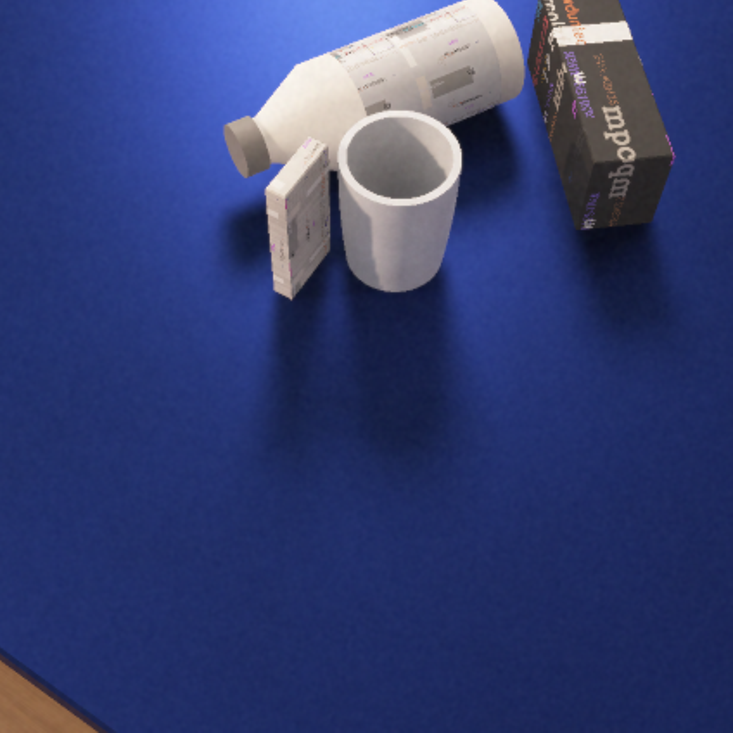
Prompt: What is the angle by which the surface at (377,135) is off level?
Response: 89°

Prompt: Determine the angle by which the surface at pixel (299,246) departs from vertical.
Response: 0°

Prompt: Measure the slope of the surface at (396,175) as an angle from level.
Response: 87°

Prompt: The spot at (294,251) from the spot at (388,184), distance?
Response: 7 centimeters

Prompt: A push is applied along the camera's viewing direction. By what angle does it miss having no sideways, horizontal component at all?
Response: 30°

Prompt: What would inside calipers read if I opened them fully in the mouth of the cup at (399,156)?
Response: 5 centimeters

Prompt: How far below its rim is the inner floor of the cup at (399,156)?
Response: 7 centimeters

